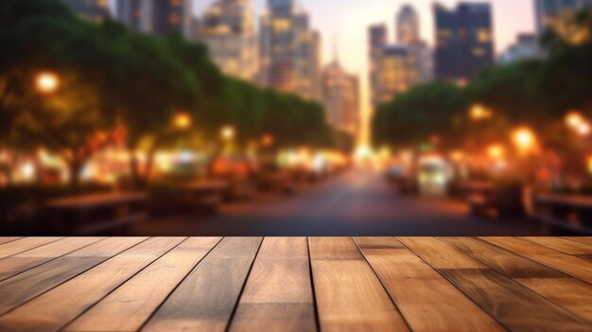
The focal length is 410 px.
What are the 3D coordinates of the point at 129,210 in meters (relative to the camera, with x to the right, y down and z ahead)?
(-4.59, 1.22, 11.30)

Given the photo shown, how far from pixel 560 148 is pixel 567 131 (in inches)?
88.5

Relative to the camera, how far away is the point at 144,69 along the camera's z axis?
13242mm

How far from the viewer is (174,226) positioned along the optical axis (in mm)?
10930

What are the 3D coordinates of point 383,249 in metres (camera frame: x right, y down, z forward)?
(0.73, 0.70, 3.44)

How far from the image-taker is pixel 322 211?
45.7ft

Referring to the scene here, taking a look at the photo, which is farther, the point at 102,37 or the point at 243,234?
the point at 102,37

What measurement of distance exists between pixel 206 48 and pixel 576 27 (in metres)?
14.7

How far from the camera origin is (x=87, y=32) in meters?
11.9

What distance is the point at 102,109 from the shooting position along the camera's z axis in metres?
12.8

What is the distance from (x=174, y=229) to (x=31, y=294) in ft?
27.3

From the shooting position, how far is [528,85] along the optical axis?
1848 centimetres

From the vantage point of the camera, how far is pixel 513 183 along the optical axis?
520 inches

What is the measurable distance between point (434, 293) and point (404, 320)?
45cm

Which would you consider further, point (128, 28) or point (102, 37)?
point (128, 28)

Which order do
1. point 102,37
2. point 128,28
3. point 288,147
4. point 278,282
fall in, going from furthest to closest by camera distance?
point 288,147 > point 128,28 > point 102,37 > point 278,282

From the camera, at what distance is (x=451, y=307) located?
78.1 inches

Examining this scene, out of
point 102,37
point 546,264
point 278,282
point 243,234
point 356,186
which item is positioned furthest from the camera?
point 356,186

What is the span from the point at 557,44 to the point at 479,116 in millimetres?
9152

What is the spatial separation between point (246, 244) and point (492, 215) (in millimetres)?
11317

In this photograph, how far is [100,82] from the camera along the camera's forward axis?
39.1 ft

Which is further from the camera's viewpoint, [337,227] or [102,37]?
[102,37]

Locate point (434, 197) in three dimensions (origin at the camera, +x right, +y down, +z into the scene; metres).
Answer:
(6.78, 1.53, 20.14)
